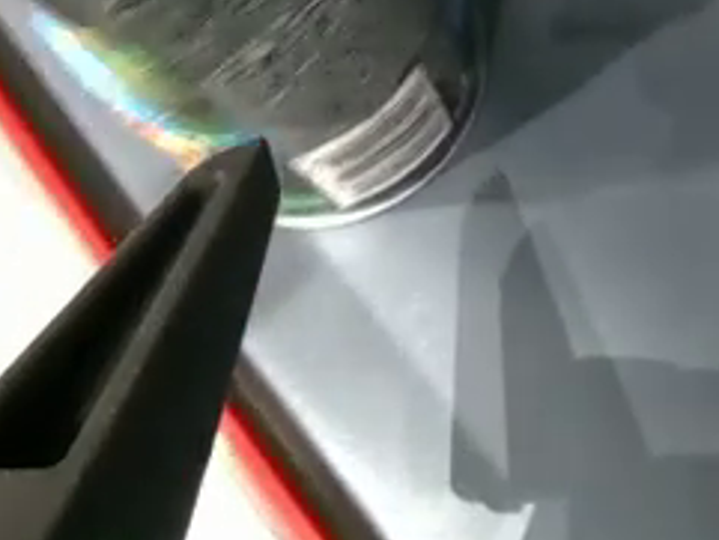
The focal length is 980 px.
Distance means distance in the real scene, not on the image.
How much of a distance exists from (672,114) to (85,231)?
13.0 cm

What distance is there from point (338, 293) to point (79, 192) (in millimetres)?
64

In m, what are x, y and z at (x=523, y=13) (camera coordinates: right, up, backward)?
(0.036, 0.057, -0.212)

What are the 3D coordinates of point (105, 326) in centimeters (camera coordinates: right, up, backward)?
(-2.3, -0.5, -9.9)

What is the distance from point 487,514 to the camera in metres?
0.196

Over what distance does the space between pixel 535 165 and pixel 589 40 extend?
1.21 inches

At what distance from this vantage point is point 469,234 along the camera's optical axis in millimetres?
208

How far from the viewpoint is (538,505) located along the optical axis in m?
0.193

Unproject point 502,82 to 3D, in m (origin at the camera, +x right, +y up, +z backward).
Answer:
(0.031, 0.041, -0.211)

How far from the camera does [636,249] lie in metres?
0.197

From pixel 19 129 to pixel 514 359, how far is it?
124 millimetres

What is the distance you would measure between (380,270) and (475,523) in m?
0.056

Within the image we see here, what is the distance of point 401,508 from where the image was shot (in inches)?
7.93

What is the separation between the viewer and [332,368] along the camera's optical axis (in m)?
0.211

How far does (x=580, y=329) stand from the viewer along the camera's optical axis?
197 mm

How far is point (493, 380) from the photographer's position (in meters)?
0.201

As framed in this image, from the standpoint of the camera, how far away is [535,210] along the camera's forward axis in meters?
0.205
